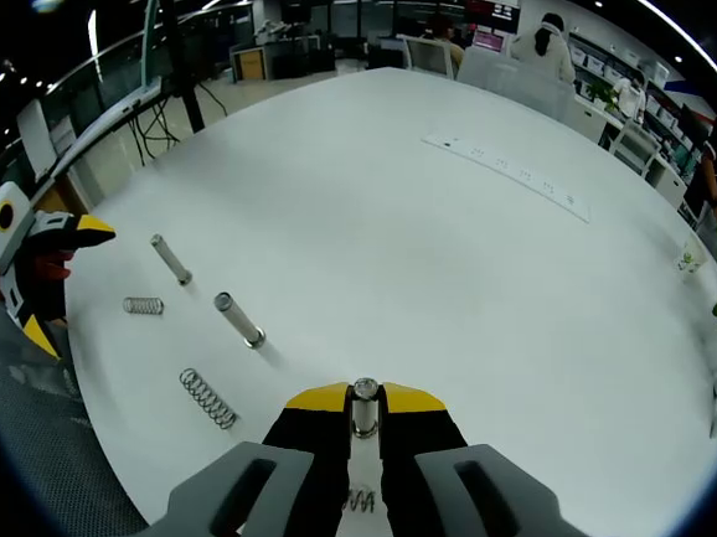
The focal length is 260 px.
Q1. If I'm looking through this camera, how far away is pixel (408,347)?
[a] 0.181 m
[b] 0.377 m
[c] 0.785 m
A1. [a]

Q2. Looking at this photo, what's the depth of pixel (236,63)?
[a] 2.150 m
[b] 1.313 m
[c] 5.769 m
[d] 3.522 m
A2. [d]

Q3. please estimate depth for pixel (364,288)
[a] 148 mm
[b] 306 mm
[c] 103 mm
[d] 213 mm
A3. [d]

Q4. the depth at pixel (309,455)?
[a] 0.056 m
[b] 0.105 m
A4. [a]

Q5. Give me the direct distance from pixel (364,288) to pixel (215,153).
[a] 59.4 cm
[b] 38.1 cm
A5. [b]

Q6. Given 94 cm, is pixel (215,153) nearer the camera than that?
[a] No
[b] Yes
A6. [b]

